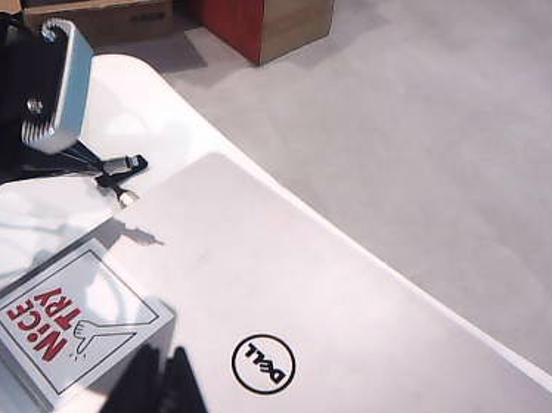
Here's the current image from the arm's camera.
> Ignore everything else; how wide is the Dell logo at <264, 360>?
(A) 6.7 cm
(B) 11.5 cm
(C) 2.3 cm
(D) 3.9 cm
D
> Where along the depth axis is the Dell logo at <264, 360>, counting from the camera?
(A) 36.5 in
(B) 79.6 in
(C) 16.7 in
C
